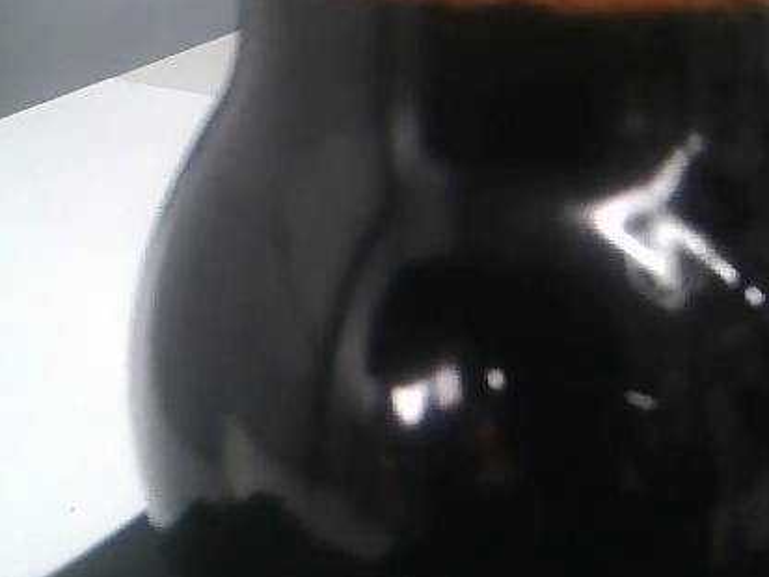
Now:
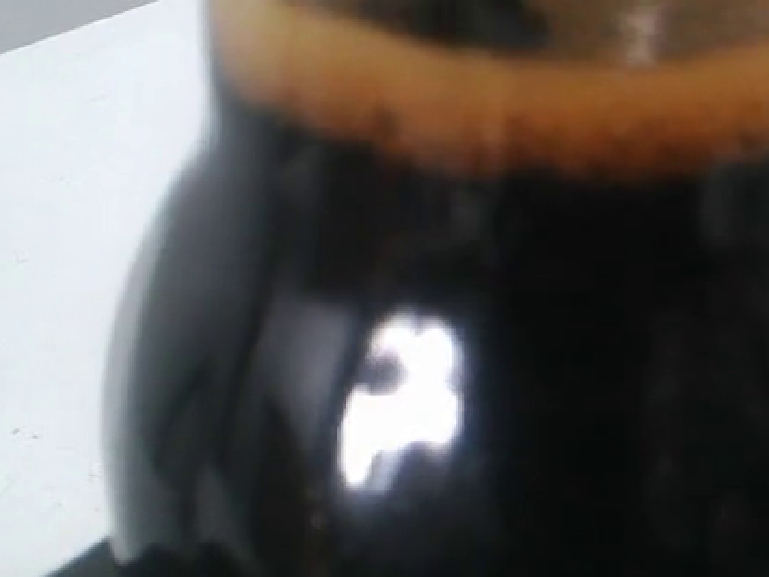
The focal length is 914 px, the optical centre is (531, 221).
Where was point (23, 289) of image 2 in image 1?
out of view
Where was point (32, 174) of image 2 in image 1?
out of view
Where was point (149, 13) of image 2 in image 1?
out of view
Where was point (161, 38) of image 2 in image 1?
out of view
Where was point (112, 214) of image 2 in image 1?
out of view
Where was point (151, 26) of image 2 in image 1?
out of view
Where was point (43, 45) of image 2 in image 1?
out of view
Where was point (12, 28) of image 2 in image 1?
out of view
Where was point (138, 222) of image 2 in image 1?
out of view
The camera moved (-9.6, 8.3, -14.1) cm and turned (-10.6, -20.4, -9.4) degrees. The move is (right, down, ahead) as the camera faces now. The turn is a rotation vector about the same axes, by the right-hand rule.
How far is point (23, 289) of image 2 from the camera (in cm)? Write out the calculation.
Match in image 1: out of view, so can't triangulate
Depth by eye: about 31.5 cm
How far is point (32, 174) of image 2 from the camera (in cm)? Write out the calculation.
Match in image 1: out of view, so can't triangulate
Depth by eye: about 36.9 cm
